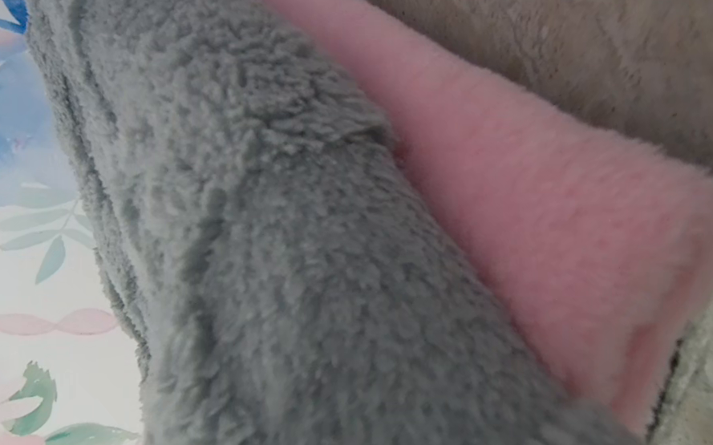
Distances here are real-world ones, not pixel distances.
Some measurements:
Query: how far apart the point at (280, 180) and the point at (190, 327)
No need to be exact. Tell me briefly.
Result: 31 mm or so.
Query: Depth of the point at (6, 169) from the viewer? No need to be exact. Tell me briefly.
Result: Roughly 497 mm from the viewpoint.
Query: In the actual world, the point at (660, 414) is how far from the point at (22, 274)? No need to be exact. Answer in a sentence.
Result: They're about 547 mm apart.
Query: How far does the point at (188, 350) lie from the point of view of this shot? No need to be exact. Tell me briefly.
Result: 105 mm.
Query: Need the closer of the point at (22, 274) and the point at (660, 414) to the camera. Answer in a sentence.
Result: Pretty sure it's the point at (660, 414).
Query: How far is the point at (190, 327) from me, looking through this camera? No need to be exact. Tell me briefly.
Result: 107 mm, roughly.
Query: Compute the depth of the point at (500, 181) in camera coordinates. No need to be exact. Tell me briefly.
Result: About 101 mm.
Query: Give the depth of the point at (280, 180) relative to the camera. No need to be exact. Tell me briefly.
Result: Roughly 109 mm from the viewpoint.
